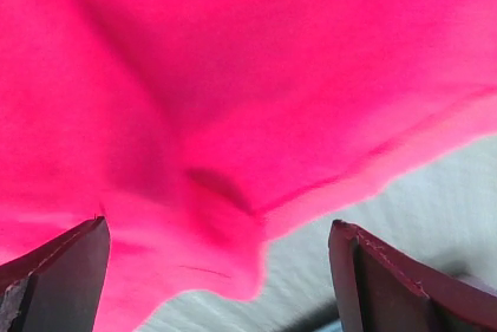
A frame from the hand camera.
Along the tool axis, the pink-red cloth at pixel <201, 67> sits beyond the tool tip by 0.033 metres.
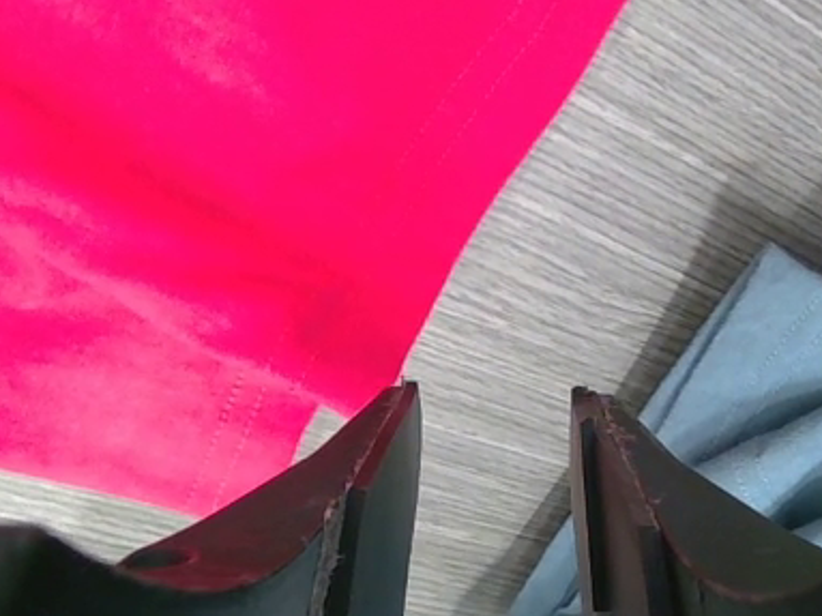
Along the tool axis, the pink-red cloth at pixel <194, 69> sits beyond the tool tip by 0.059 metres.
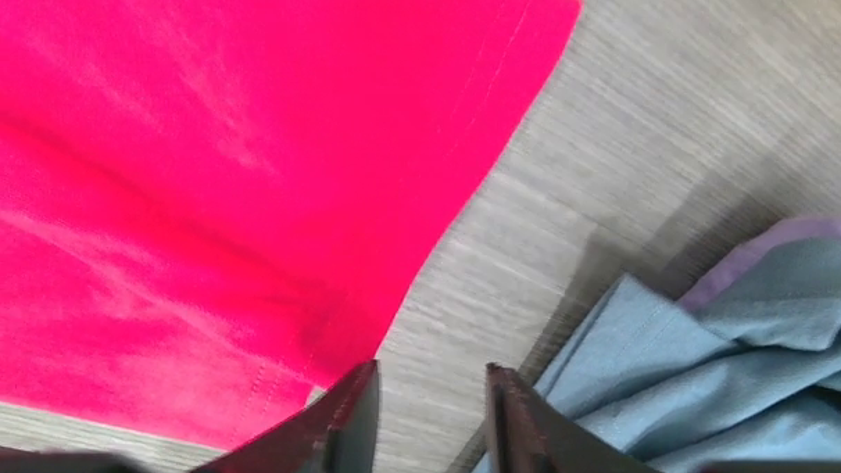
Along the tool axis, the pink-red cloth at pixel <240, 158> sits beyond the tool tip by 0.046 metres.
